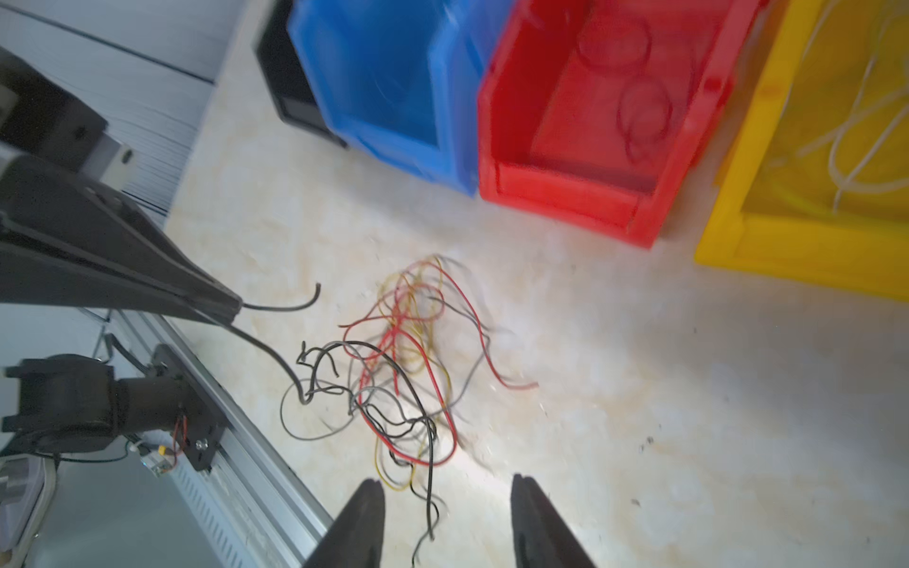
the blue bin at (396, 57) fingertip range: 33 cm
